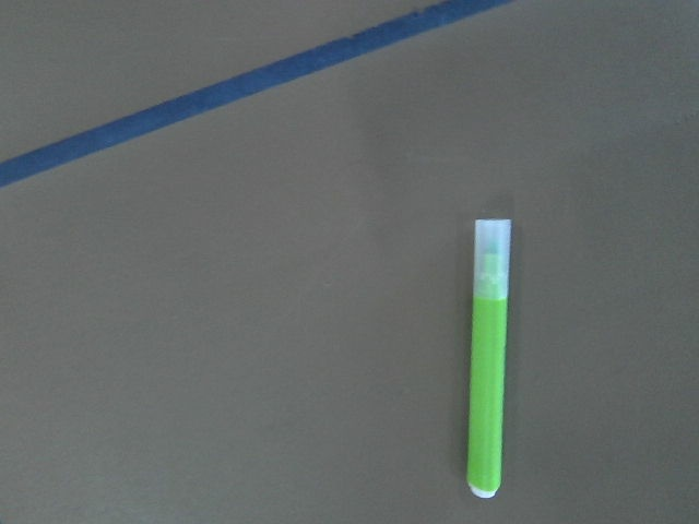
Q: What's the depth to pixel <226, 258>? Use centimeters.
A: The depth is 24.8 cm.
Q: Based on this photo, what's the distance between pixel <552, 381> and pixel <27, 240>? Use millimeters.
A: Close to 269 mm.
